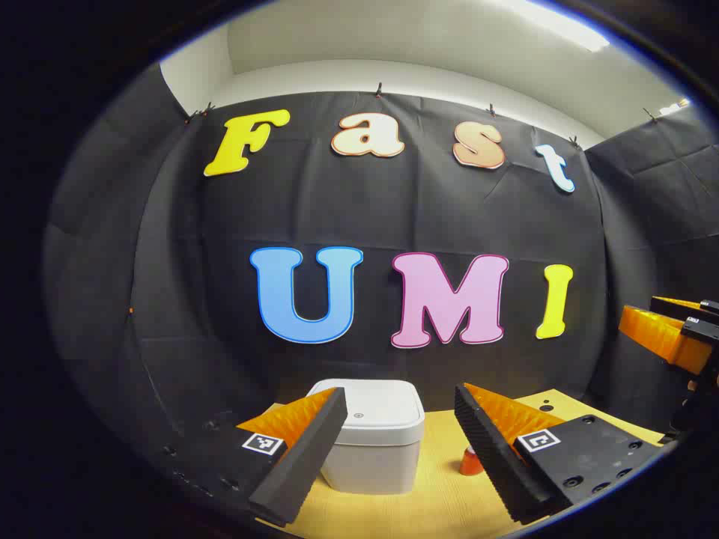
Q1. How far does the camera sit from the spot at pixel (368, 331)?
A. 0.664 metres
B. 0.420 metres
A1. A.

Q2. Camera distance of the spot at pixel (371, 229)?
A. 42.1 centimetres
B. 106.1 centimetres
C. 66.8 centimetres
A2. C.

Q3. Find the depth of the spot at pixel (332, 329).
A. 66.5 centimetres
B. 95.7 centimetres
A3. A.

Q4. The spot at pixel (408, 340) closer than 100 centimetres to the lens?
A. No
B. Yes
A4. B.

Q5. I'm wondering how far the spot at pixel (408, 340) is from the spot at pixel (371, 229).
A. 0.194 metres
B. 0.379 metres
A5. B.

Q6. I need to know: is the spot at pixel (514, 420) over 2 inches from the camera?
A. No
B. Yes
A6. B.

